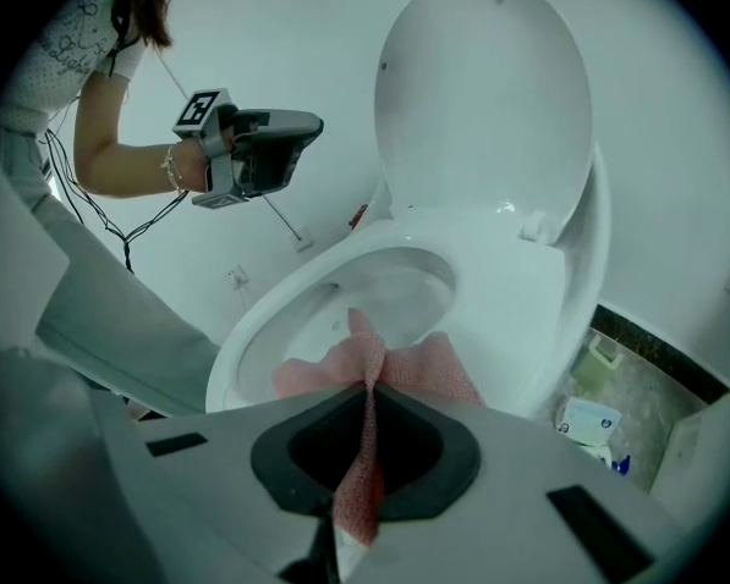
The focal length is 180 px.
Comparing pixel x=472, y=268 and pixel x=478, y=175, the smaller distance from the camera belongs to pixel x=472, y=268.
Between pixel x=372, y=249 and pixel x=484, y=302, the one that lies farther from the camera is pixel x=372, y=249.
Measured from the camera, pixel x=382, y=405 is 8.9 centimetres away.
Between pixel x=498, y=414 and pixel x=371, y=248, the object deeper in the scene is pixel x=371, y=248.
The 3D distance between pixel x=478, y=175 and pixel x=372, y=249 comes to 20.6 centimetres.
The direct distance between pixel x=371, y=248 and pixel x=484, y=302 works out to 22.4 centimetres.
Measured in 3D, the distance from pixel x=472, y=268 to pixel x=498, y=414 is 14.5 centimetres.
